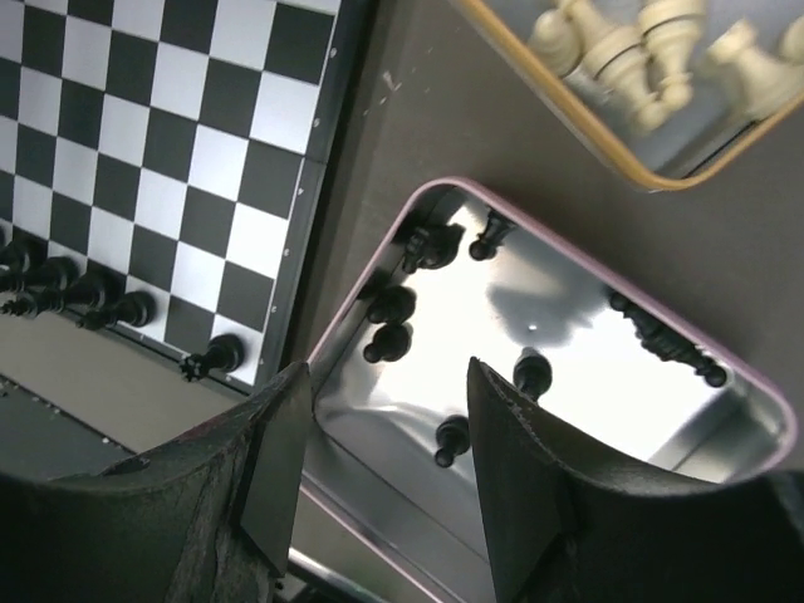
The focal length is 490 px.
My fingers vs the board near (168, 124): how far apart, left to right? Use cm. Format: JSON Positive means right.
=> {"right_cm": -13.3}
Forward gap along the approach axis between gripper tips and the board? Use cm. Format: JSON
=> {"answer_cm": 18.6}
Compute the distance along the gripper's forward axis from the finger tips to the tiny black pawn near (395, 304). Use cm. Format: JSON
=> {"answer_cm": 9.5}
